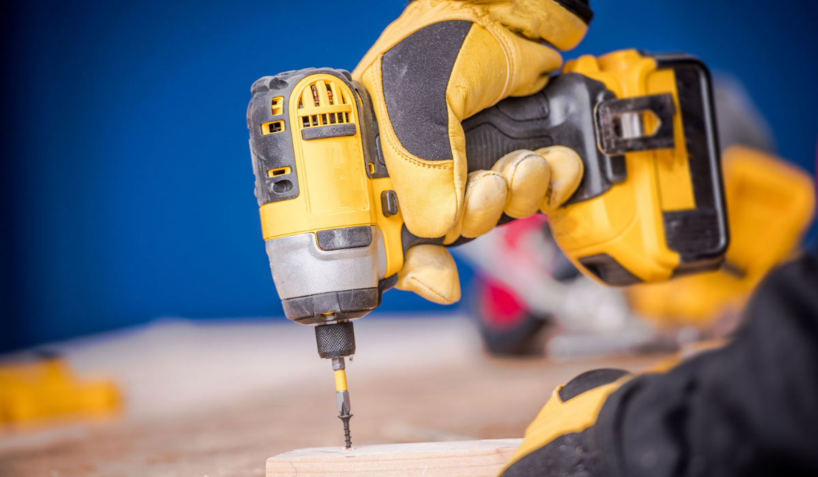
### Could you estimate how far the yellow and black power drill at x=574, y=109 is from the camera? Roughly is fine. Don't use digits.
forty-eight centimetres

